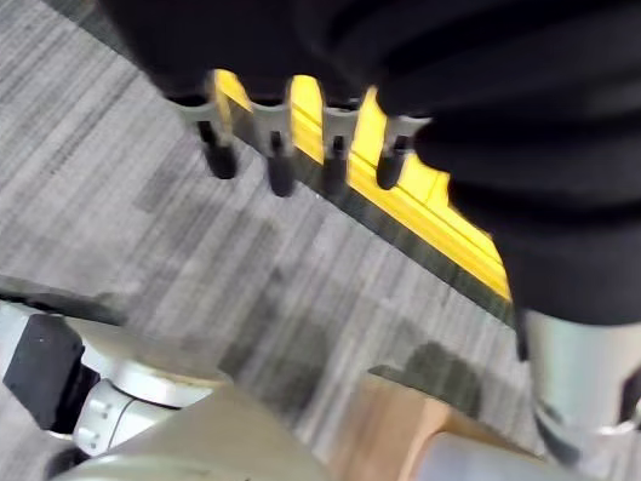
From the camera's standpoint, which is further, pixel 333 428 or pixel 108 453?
pixel 333 428

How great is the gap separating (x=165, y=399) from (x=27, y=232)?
386mm

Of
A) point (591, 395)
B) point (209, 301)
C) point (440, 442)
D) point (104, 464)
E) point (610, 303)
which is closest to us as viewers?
point (610, 303)

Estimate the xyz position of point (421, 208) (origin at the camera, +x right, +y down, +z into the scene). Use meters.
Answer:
(0.132, -0.041, 0.498)

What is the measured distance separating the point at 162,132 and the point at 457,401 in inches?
26.63

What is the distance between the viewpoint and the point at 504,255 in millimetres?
69

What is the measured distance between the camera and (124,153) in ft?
1.884

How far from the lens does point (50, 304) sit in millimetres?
497

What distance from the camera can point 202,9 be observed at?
6.7 cm

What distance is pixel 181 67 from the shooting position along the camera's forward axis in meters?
0.086

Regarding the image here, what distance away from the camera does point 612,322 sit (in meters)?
0.069

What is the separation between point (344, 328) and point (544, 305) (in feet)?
1.877

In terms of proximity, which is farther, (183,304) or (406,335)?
(406,335)

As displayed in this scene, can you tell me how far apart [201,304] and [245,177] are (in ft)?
0.713

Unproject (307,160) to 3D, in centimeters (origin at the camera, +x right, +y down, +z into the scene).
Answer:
(-2.3, -13.8, 66.4)

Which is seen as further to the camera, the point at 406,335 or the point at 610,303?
the point at 406,335

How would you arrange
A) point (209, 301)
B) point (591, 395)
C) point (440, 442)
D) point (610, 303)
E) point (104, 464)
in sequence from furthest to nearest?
1. point (209, 301)
2. point (440, 442)
3. point (104, 464)
4. point (591, 395)
5. point (610, 303)

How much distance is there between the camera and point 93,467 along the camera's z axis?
155mm

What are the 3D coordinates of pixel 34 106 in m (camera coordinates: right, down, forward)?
(-0.403, -0.189, 0.546)

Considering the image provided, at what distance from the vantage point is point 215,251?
0.588 meters

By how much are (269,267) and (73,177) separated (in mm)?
306

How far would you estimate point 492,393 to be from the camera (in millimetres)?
703

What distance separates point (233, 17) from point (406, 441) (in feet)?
1.848
